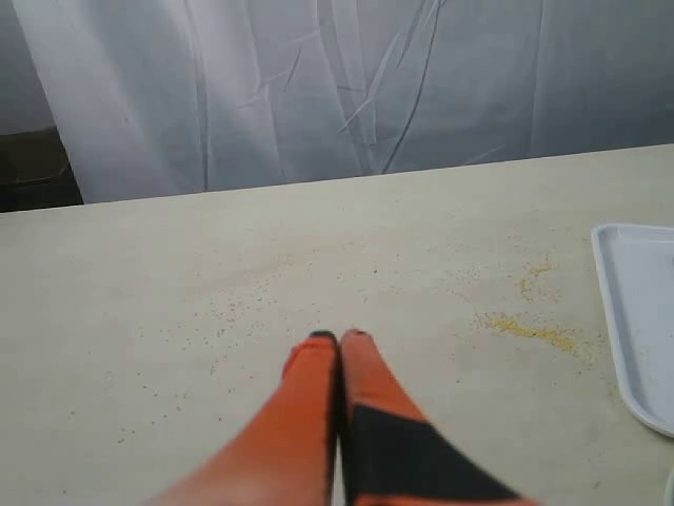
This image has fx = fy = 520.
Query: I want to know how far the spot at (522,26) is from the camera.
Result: Approximately 726 millimeters.
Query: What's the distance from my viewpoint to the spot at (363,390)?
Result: Approximately 89 millimeters.
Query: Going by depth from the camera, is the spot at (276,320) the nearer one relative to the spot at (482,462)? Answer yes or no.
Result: No.
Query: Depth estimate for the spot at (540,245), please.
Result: Approximately 508 millimeters.
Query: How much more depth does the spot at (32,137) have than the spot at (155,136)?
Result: Approximately 120 millimeters.
